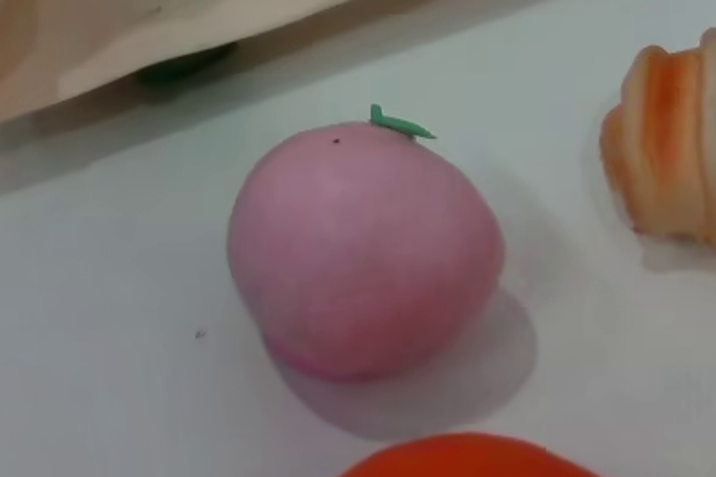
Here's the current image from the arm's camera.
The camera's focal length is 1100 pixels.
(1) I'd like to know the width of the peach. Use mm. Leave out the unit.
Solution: 63
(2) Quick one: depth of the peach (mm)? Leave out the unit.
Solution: 254
